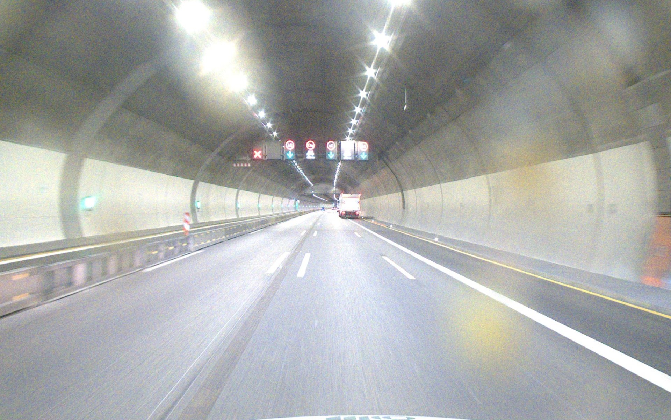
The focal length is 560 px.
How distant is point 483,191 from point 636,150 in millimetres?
12892

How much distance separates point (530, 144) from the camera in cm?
1879

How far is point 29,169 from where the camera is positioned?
18146mm

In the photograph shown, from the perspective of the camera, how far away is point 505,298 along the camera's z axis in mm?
10277

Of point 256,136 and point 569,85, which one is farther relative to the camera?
point 256,136

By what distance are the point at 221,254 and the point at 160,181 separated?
1650 centimetres

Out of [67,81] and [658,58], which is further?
[67,81]

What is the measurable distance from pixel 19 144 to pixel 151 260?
20.1 feet

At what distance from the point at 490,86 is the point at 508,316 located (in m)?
11.7

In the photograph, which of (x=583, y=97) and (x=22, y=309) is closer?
(x=22, y=309)

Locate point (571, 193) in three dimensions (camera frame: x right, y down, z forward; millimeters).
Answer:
(6787, -379, 16641)

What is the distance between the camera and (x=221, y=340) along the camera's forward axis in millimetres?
6490

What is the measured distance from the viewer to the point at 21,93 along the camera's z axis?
52.2ft

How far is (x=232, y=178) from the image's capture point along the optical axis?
54.4m

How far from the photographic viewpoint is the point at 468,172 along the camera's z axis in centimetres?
2763

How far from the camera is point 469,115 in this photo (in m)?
22.7

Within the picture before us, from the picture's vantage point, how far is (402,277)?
13108 millimetres

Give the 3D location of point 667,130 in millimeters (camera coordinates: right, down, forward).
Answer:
(6711, -1495, 11609)

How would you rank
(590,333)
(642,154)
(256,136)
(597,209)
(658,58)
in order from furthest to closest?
(256,136) → (597,209) → (642,154) → (658,58) → (590,333)

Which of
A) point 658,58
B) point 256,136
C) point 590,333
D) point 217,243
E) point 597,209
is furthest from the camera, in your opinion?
point 256,136

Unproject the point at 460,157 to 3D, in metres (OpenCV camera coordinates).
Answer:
(5.89, -2.31, 27.80)

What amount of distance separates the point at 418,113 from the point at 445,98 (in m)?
5.11

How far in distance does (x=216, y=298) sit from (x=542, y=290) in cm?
650
